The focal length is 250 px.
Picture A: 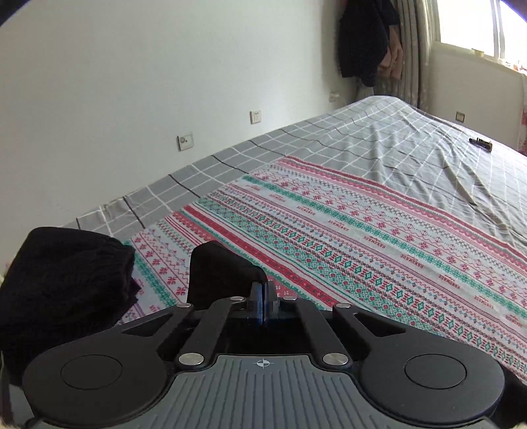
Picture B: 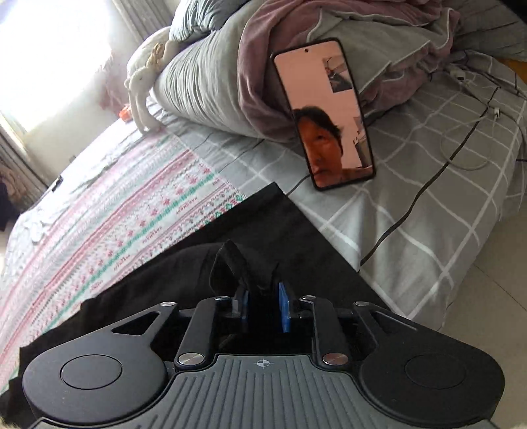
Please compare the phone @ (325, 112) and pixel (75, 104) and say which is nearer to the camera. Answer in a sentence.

In the depth comparison of the phone @ (325, 112) and pixel (75, 104), the closer one is the phone @ (325, 112).

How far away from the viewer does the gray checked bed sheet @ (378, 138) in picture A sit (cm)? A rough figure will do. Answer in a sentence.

The gray checked bed sheet @ (378, 138) in picture A has a depth from the camera of 70 centimeters.

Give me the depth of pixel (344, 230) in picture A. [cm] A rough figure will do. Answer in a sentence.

Pixel (344, 230) in picture A has a depth from the camera of 39 centimeters.

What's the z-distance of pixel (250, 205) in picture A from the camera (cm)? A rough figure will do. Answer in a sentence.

Measured from the camera, pixel (250, 205) in picture A is 47 centimeters away.

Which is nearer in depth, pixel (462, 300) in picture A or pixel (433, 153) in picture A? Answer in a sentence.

Of the two, pixel (462, 300) in picture A and pixel (433, 153) in picture A, the one nearest the camera is pixel (462, 300) in picture A.

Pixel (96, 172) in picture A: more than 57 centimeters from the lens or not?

Yes.

